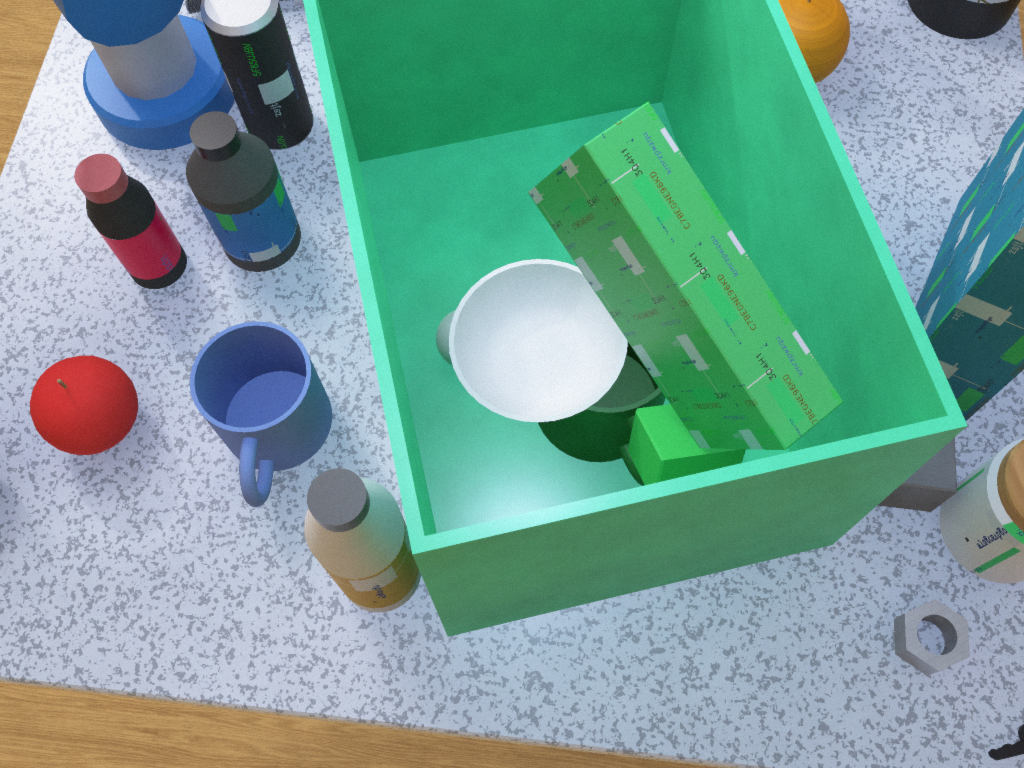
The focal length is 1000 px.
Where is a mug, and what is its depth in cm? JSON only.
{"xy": [258, 393], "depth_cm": 70.5}
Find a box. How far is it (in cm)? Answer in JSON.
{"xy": [684, 289], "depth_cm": 46.1}
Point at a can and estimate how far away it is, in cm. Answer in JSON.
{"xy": [260, 69], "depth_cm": 70.5}
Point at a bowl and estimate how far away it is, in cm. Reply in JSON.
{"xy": [535, 342], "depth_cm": 61.3}
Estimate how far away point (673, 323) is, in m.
0.488
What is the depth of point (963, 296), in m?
0.567
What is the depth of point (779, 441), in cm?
47.1
